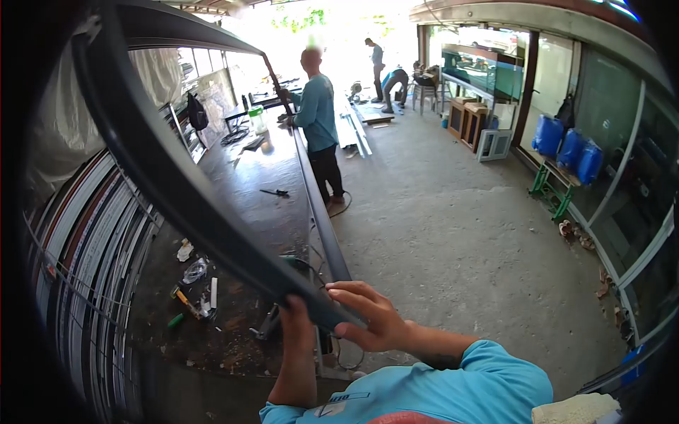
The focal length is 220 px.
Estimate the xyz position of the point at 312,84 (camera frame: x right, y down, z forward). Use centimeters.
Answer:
(-32.7, -85.5, 131.2)

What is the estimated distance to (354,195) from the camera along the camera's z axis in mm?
2261

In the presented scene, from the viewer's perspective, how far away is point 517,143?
2.719 m

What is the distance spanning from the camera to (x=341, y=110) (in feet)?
13.119

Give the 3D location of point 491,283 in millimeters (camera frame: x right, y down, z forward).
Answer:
(1050, 595, 1429)

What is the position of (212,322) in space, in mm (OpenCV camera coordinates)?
(-578, 448, 626)

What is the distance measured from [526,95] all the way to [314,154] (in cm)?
292.3

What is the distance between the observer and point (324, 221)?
77.2cm

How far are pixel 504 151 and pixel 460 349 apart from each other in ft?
9.848

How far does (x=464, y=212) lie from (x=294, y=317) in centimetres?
205.3

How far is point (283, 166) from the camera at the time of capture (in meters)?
1.444

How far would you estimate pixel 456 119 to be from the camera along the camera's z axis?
286.0cm

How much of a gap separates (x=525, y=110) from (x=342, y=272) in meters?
3.353

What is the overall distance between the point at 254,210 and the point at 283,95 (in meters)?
1.013

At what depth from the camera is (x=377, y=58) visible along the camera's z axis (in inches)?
151.95

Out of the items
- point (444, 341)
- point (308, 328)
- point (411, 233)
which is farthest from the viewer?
point (411, 233)

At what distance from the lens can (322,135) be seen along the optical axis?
153.2cm

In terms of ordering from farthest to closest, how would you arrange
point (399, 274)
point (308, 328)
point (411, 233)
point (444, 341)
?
point (411, 233) → point (399, 274) → point (444, 341) → point (308, 328)

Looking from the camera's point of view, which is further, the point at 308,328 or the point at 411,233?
the point at 411,233

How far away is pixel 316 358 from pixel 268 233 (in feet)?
1.995

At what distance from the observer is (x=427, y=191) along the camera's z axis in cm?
221.4

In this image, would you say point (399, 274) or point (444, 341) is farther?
point (399, 274)
